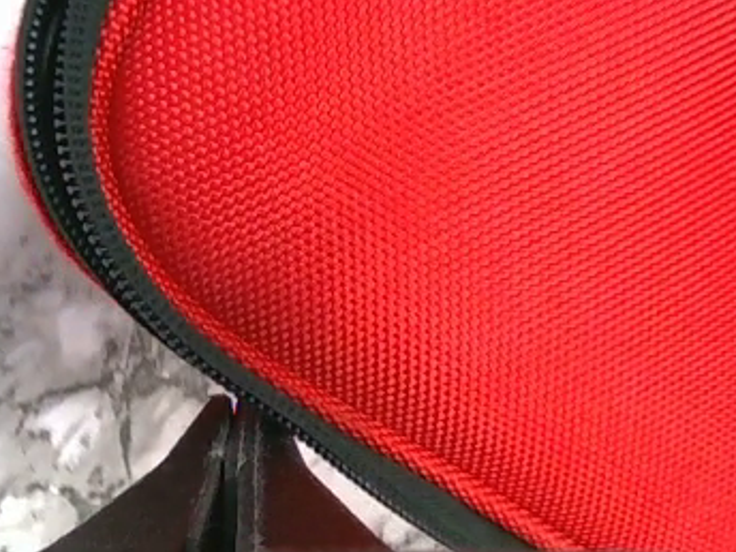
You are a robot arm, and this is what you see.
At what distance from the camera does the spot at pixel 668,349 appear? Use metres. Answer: Around 0.148 metres.
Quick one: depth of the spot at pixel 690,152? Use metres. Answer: Around 0.144 metres.
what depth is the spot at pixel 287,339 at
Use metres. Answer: Around 0.120 metres.
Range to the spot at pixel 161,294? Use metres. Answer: Around 0.115 metres.
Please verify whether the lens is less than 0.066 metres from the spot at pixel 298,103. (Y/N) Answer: N.
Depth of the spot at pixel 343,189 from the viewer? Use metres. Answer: Around 0.119 metres.
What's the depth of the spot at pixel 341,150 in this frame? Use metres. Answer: Around 0.119 metres.
